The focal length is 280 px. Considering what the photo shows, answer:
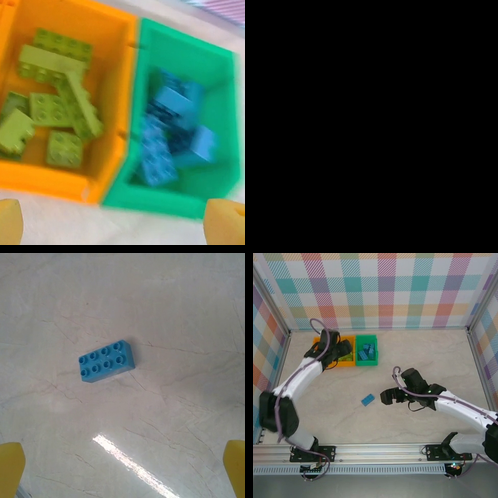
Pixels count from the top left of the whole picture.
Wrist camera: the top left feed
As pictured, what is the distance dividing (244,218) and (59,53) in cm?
25.1

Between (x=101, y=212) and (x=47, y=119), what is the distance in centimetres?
10.9

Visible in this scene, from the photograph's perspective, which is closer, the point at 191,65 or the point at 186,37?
the point at 186,37

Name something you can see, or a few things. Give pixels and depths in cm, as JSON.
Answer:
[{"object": "green bin", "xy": [158, 204], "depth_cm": 27.3}, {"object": "light blue bricks", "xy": [173, 136], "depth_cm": 31.6}, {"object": "lime bricks", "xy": [54, 111], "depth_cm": 26.9}]

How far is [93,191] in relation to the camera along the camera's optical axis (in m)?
0.246

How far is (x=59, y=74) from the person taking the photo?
27.4cm

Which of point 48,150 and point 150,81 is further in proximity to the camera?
point 150,81

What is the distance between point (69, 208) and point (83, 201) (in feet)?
0.100

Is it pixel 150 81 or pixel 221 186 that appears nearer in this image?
pixel 221 186

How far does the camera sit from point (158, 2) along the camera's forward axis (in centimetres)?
39.6

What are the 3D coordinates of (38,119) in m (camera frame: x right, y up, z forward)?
(-0.078, 0.003, 0.260)

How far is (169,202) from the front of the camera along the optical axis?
0.898 feet

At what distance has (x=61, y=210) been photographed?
10.75 inches

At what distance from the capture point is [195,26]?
1.353 feet

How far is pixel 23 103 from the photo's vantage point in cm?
26.8

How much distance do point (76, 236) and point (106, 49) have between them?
0.639 ft

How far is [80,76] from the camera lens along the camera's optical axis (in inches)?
11.01

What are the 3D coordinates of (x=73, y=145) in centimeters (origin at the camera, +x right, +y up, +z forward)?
(-4.8, -2.3, 27.1)
